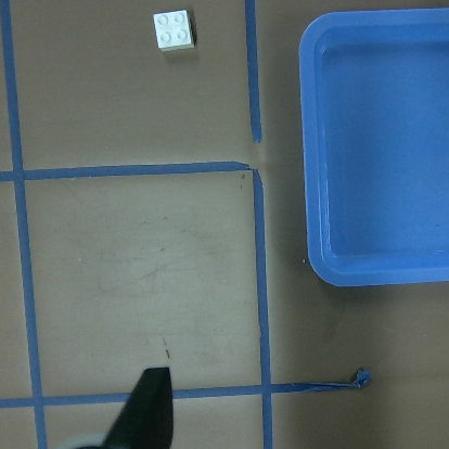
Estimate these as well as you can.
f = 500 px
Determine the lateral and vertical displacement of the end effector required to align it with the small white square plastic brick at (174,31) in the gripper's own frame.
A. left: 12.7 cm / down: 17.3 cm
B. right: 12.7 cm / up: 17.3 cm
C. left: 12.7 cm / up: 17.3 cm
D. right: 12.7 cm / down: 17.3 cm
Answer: C
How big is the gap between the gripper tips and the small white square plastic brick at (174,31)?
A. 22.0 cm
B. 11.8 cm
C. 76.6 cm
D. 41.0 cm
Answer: D
